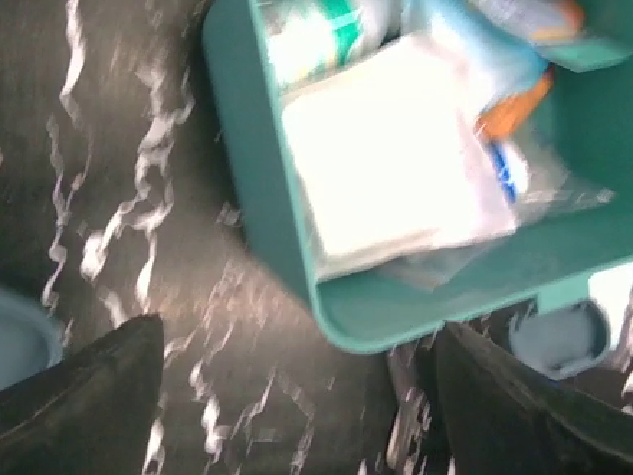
Would a straight approach by the gripper miss the small bottle at x=327, y=20 by more than 1 centimetre?
[A] No
[B] Yes
Answer:
B
Along the horizontal axis, is the gripper to the left of the white gauze packet at x=392, y=150?
[A] No
[B] Yes
Answer:
B
Is it true that advancing the gripper 27 centimetres would make its fingertips undershoot the small bottle at x=327, y=20?
[A] No
[B] Yes
Answer:
A
Choose up or down. In the frame, which way is the white gauze packet at x=392, y=150 from the small bottle at x=327, y=20?
[A] down
[B] up
Answer:
A
